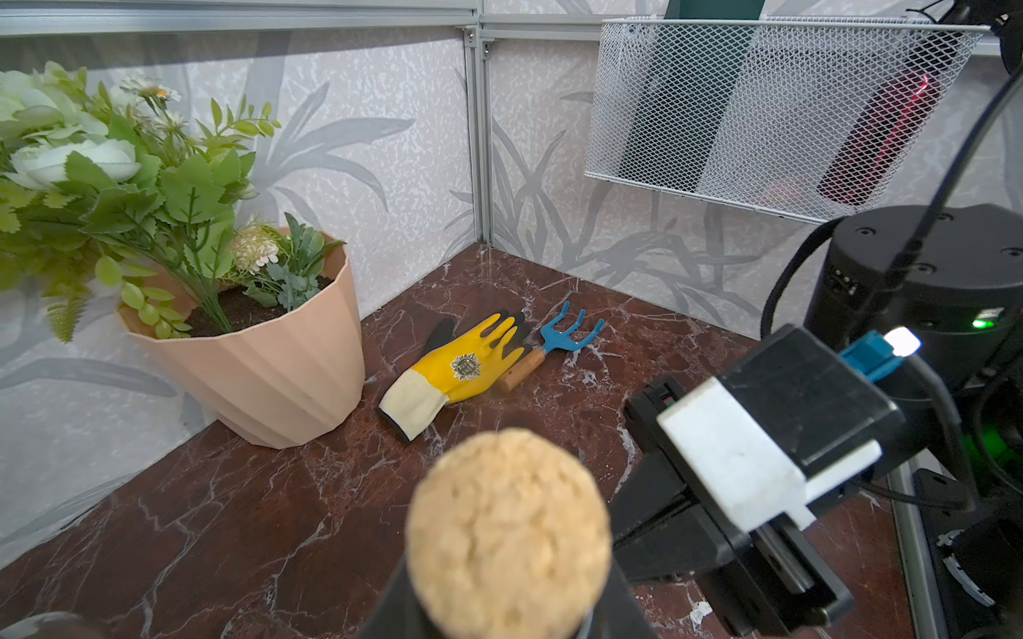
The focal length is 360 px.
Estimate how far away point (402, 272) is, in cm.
68.2
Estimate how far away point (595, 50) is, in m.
0.565
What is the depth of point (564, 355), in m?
0.542
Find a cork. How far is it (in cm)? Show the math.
Pixel: (510, 531)
Edges: (405, 533), (610, 533)
Size in the image = 610 - 405 = 205 px
Actual size ≈ 3.9 cm
Depth = focal length * actual size / size in the image = 360 * 3.9 / 205 = 6.8 cm
